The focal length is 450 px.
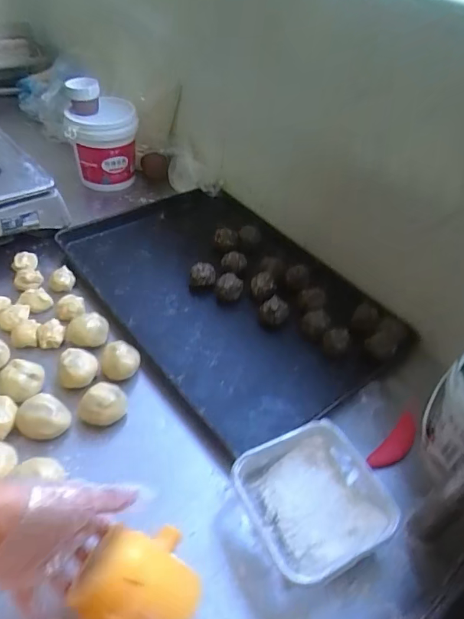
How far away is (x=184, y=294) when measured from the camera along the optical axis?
81.0 centimetres

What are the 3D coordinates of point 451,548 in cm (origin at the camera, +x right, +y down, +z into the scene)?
(26.0, 28.2, 52.9)

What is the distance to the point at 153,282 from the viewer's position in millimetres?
827

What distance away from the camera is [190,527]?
1.789 ft

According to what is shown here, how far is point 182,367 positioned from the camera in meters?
0.700

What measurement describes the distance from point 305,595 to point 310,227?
774 mm

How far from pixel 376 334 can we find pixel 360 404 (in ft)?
0.420

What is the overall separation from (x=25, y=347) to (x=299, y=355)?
432 millimetres

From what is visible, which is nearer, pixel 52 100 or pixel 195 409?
pixel 195 409

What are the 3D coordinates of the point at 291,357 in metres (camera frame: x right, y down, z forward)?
(0.097, 0.077, 0.729)

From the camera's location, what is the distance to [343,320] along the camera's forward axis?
29.63 inches

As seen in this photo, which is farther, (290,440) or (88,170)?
(88,170)

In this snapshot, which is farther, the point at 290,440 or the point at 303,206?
the point at 303,206

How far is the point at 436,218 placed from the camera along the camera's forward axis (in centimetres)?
98.3

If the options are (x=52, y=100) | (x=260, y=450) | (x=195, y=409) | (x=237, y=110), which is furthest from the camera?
(x=52, y=100)

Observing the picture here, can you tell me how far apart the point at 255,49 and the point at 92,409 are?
2.846 ft

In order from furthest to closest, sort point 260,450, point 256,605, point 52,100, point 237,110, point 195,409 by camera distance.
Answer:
point 52,100, point 237,110, point 195,409, point 260,450, point 256,605

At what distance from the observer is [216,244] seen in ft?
2.915

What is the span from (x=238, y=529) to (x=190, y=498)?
0.237 feet

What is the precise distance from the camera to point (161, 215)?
96.3cm

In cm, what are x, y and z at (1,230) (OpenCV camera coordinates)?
(-41.5, -14.3, 80.5)

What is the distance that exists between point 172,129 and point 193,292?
43.3cm

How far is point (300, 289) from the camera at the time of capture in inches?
31.14
